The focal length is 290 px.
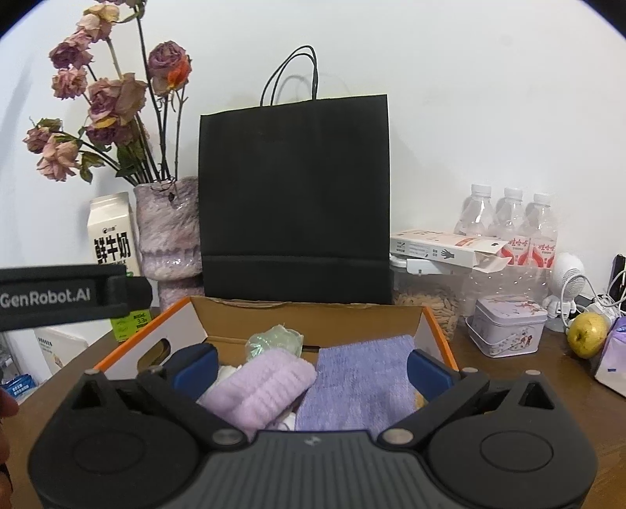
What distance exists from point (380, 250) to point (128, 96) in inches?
14.54

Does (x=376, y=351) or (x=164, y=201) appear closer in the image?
(x=376, y=351)

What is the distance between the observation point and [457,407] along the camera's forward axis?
0.214ft

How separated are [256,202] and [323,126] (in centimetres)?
12.5

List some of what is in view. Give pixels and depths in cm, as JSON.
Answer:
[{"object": "flat purple towel", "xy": [364, 382], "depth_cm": 23.4}, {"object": "bag", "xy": [294, 196], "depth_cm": 34.2}, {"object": "shiny wrapper", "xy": [276, 339], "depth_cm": 30.9}, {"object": "white flat carton", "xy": [442, 245], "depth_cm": 31.8}, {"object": "fluffy lilac roll", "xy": [262, 386], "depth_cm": 22.1}, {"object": "black strap", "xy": [71, 294], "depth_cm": 7.3}]

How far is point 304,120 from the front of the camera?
0.310 metres

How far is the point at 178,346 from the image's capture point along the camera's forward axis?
1.129 feet

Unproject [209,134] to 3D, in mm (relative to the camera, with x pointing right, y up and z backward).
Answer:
(-139, 196, -334)

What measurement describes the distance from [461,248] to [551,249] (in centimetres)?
22.6

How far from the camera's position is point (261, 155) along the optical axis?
1.093 feet

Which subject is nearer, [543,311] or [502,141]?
[543,311]

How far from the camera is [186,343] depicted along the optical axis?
36.0 centimetres

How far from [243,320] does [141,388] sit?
321mm

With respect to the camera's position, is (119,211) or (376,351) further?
(119,211)

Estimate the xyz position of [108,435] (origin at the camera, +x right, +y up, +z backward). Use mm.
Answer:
(-46, -34, -46)

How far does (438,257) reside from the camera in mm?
324

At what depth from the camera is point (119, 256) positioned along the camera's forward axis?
0.368 m

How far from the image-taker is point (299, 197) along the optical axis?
34.1 cm
